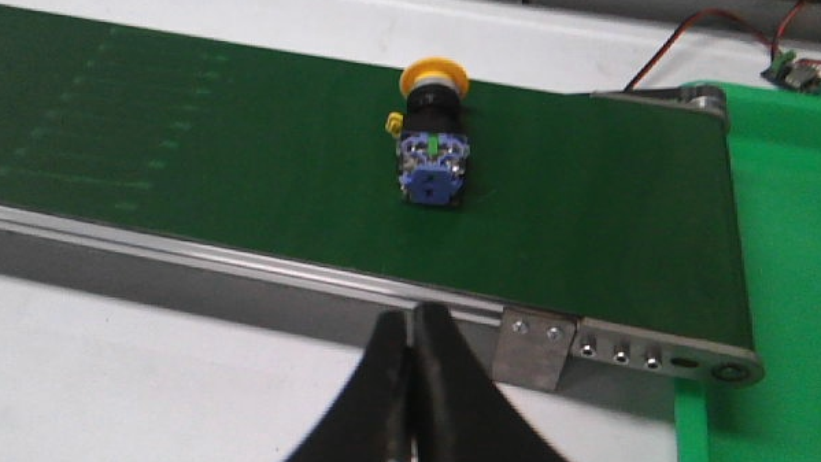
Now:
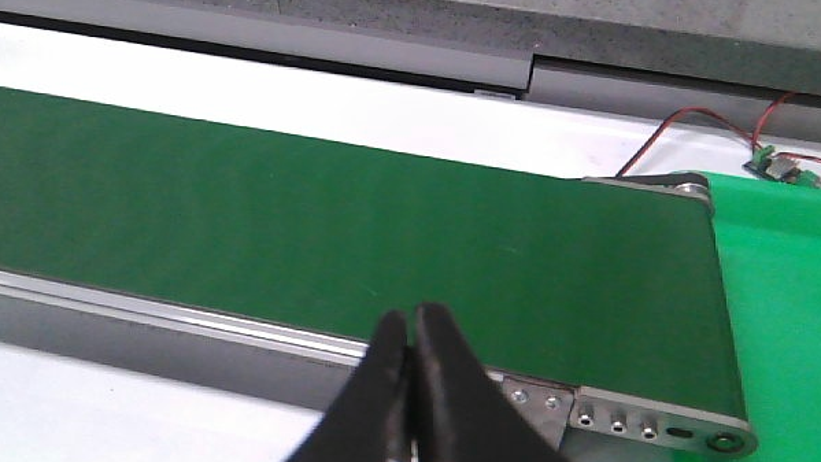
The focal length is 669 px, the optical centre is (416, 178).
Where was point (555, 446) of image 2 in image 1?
[556, 375]
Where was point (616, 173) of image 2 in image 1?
[626, 85]
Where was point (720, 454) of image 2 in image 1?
[724, 383]
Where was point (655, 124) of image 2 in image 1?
[670, 28]
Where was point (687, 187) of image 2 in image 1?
[702, 101]
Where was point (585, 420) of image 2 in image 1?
[588, 350]
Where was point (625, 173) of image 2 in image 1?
[636, 85]
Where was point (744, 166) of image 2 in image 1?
[763, 74]
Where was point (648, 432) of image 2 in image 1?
[652, 362]
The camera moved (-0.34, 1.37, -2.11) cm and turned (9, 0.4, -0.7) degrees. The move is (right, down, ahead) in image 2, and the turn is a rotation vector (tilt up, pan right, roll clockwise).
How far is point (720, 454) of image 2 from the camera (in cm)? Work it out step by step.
Same point in image 1: (724, 383)
Lens distortion: small
With the camera's turn undone = (724, 383) rotated by (-9, -0.4, 0.7) degrees = (735, 508)
Shift in y = 508 - 454 = 54 px
Pixels from centre = 508 - 178 = 330 px
Depth = (focal length * move down - pixels from centre * move ahead) / shift = (669 * 1.37 - 330 * (-2.11)) / 54 = (916.53 - (-696.3)) / 54 = 1612.83 / 54 = 29.9 cm
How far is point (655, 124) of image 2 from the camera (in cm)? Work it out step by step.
Same point in image 1: (670, 28)
Lens distortion: small
With the camera's turn undone = (670, 28) rotated by (-9, -0.4, 0.7) degrees = (660, 139)
Shift in y = 139 - 124 = 15 px
Pixels from centre = 139 - 178 = -39 px
Depth = (focal length * move down - pixels from centre * move ahead) / shift = (669 * 1.37 - (-39) * (-2.11)) / 15 = (916.53 - 82.29) / 15 = 834.24 / 15 = 55.6 cm
